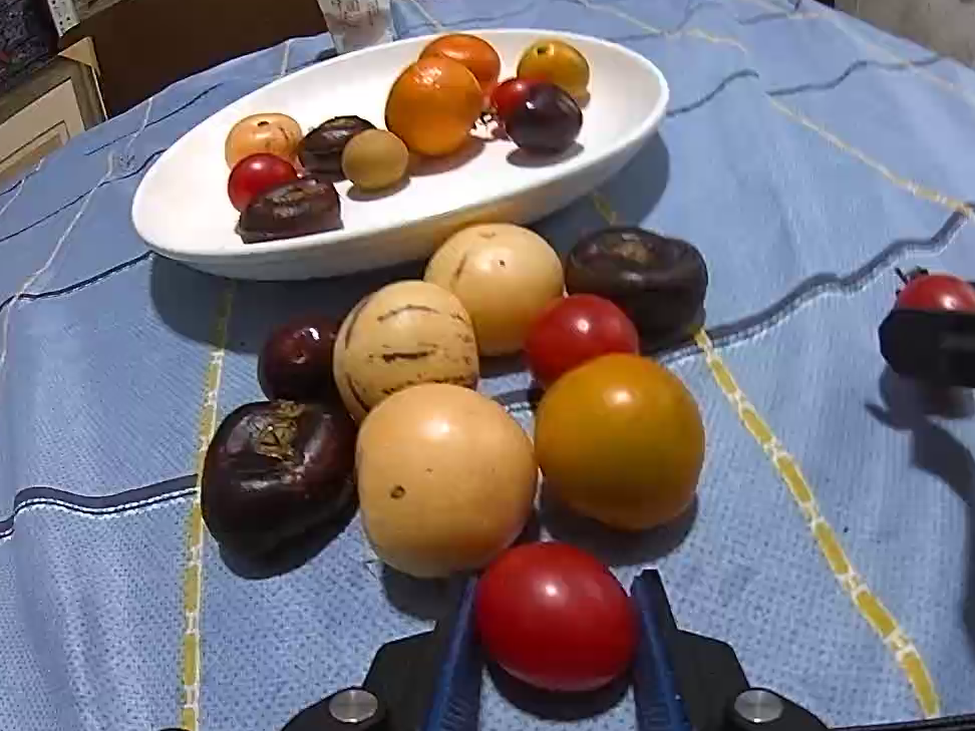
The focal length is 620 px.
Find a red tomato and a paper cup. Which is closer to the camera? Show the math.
Red tomato: at (558, 617), depth ≈ 10.4 cm
Paper cup: at (354, 5), depth ≈ 41.3 cm
Compare the depths: 10.4 < 41.3
Closer to the camera: red tomato
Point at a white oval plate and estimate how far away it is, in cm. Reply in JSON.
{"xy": [613, 150], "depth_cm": 19.3}
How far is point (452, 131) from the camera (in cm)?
24.2
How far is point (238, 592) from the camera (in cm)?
13.9
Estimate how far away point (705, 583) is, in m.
0.131
